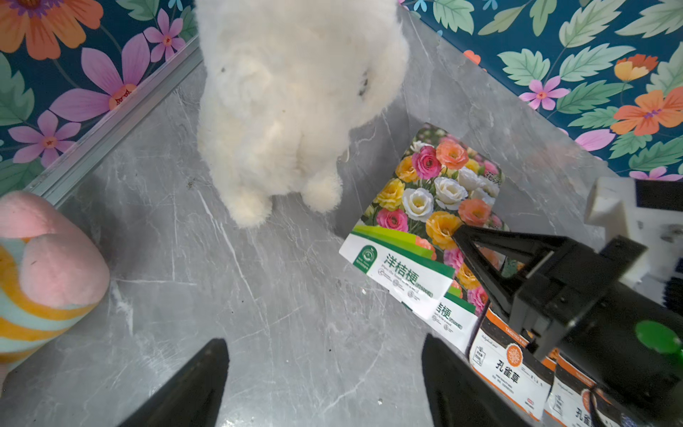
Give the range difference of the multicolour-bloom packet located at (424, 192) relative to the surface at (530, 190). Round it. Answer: -11 centimeters.
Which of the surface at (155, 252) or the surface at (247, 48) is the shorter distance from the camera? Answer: Closer: the surface at (247, 48)
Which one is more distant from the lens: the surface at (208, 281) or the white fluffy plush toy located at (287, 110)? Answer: The surface at (208, 281) is more distant.
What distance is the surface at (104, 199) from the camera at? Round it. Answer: The surface at (104, 199) sits about 24 centimeters away.
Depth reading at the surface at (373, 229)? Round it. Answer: Somewhere near 26 centimeters.
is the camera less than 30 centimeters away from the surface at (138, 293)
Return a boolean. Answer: True
